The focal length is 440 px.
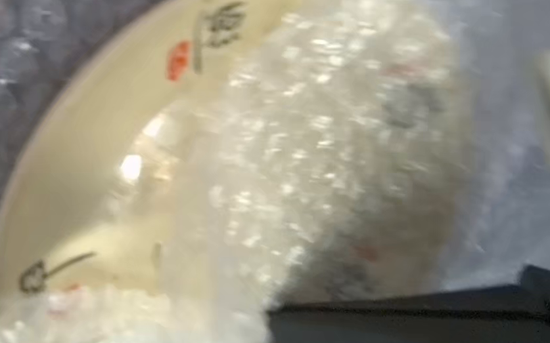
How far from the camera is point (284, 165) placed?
0.13 meters

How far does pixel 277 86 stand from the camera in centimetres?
11.7

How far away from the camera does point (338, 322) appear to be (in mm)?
132

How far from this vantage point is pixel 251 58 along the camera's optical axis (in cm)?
11.1

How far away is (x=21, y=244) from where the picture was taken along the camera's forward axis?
0.302 ft

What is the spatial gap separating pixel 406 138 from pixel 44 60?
0.333 feet

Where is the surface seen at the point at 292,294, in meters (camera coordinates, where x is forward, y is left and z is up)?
(0.143, -0.003, -0.035)

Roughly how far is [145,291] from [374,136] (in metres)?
0.08

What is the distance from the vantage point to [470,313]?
0.13 metres

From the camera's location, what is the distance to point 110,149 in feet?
0.33

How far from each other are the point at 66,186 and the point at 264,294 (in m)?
0.07

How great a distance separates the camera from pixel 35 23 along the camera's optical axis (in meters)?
0.09

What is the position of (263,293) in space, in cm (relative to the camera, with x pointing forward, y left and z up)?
(13.9, 0.5, -3.4)

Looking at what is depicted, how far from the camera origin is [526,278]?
145 mm

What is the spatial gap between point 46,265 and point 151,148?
0.124ft

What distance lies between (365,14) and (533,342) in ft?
0.26

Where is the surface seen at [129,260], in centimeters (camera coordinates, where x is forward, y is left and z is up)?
(11.8, 4.0, -2.3)

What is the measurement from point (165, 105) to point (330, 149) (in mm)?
50
